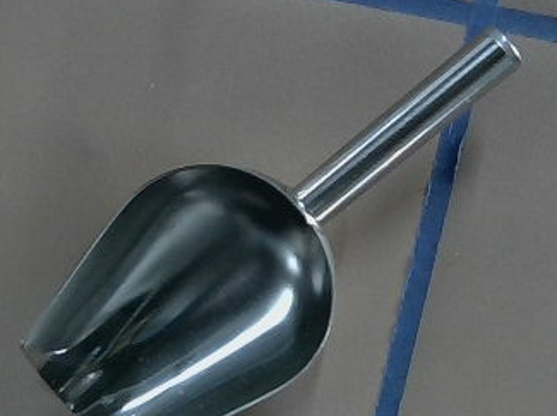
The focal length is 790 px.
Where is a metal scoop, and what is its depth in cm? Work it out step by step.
Location: (197, 305)
Endpoints: (67, 405), (513, 46)
Size in the image = √((513 - 67)² + (405 - 46)²) = 573 px
Physical size ≈ 23.7 cm
Depth = focal length × physical size / size in the image = 790 × 23.7 / 573 = 32.7 cm
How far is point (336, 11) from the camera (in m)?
0.343
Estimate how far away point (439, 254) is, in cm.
34.3
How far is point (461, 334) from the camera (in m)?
0.343
